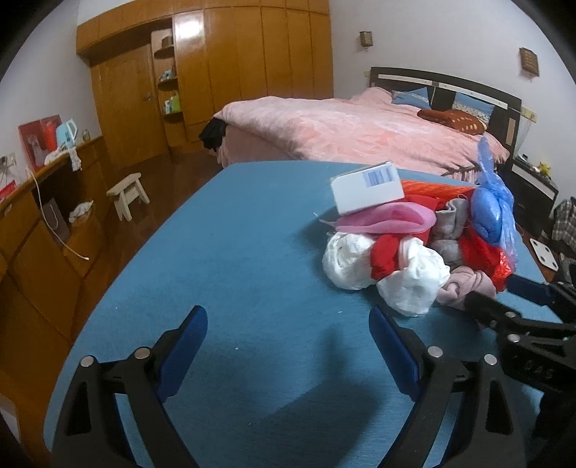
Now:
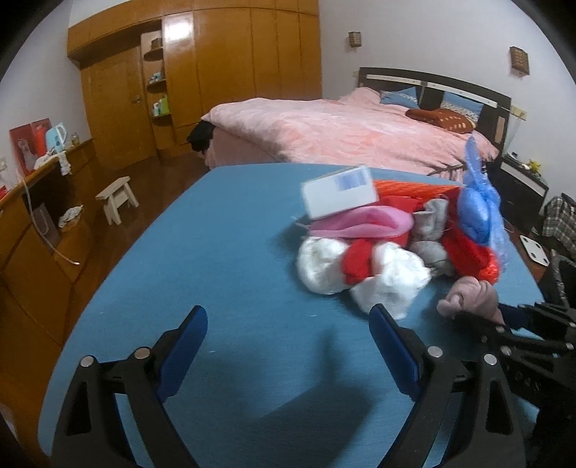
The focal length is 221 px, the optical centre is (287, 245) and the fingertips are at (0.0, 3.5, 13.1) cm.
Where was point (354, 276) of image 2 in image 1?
[381, 270]
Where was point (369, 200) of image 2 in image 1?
[395, 196]
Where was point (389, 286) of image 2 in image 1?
[416, 280]
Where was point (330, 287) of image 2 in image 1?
[357, 282]
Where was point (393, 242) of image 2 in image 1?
[418, 238]
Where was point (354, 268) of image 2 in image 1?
[381, 263]
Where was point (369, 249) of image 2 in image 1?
[396, 244]
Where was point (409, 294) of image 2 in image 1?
[433, 288]
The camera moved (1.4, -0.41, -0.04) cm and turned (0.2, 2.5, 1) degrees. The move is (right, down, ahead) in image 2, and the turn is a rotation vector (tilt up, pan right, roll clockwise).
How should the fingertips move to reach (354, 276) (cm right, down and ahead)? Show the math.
Match in image 1: (381, 270)
Lens distortion: too large to triangulate
Depth by eye ≈ 13.8 cm
Right of the camera = (x - centre x) · depth / focal length = (354 - 287) · 13.8 / 221 = 4.2 cm
Down from the camera = (y - centre y) · depth / focal length = (276 - 245) · 13.8 / 221 = 1.9 cm
From the fingertips = (right, down, depth) - fingertips = (4.2, 1.9, 13.8) - (0.0, 3.5, 13.1) = (4.2, -1.6, 0.7) cm
Between the fingers? maybe
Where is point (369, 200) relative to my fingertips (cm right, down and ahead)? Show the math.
Match in image 1: (395, 196)
Lens distortion: too large to triangulate
Depth by eye ≈ 15.9 cm
Right of the camera ≈ 6.2 cm
Down from the camera ≈ -3.4 cm
From the fingertips = (right, down, depth) - fingertips = (6.2, -3.4, 15.9) - (0.0, 3.5, 13.1) = (6.2, -6.9, 2.8) cm
Between the fingers? no
